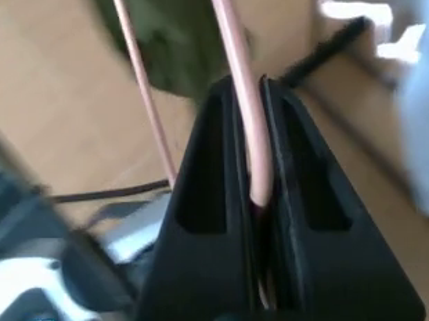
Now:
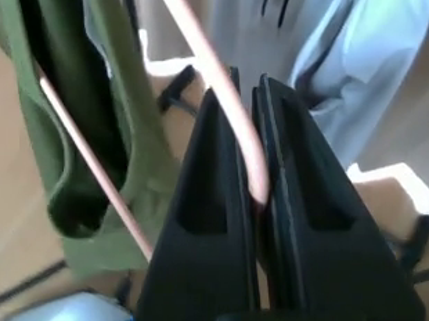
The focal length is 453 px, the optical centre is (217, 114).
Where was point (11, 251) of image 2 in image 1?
[169, 150]
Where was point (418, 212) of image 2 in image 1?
out of view
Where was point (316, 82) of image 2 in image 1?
out of view
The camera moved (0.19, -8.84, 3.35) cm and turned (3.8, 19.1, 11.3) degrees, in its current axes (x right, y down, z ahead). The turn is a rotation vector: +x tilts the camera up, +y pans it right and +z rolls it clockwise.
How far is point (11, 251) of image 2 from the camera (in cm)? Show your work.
Same point in image 1: (169, 150)
Lens distortion: small
Without the rotation = (169, 150) rotated by (-3.8, -19.1, -11.3) degrees = (17, 211)
Shift in y = 211 - 251 = -40 px
Pixels from centre = 211 - 114 = 97 px
Depth = (focal length * move down - pixels from centre * move ahead) / shift = (453 * (-8.84) - 97 * 3.35) / (-40) = (-4004.52 - 324.95) / (-40) = -4329.47 / (-40) = 108.2 cm
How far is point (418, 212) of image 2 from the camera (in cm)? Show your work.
Same point in image 1: out of view, so can't triangulate
Depth: about 113.3 cm
